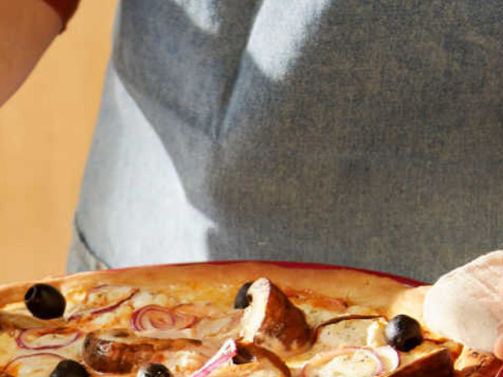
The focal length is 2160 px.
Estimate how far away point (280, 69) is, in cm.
112.4
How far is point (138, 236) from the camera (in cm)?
129.7
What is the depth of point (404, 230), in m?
1.136
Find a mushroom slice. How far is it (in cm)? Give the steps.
Pixel: (126, 350)
Endpoints: (83, 354), (200, 344)
Size in the image = √((200 − 83)² + (354 − 344)²) = 117 px
Real size ≈ 5.4 cm
Depth = focal length × real size / size in the image = 2160 × 5.4 / 117 = 99.7 cm
